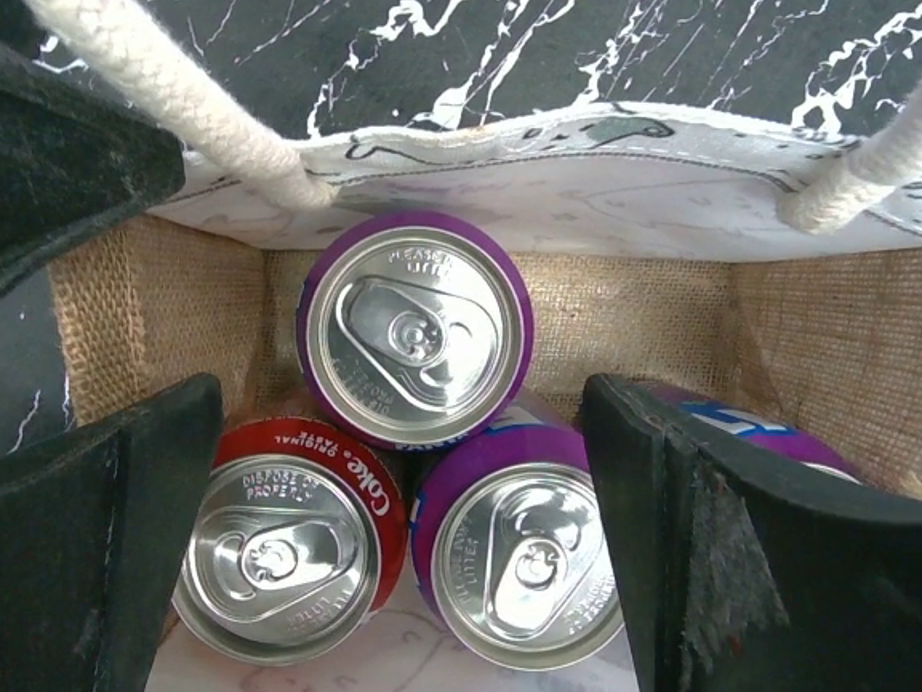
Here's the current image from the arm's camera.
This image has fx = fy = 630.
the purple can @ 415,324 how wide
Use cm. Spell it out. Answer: Six centimetres
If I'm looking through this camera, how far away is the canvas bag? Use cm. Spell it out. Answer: Twenty-seven centimetres
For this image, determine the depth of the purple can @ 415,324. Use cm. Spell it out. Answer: Sixteen centimetres
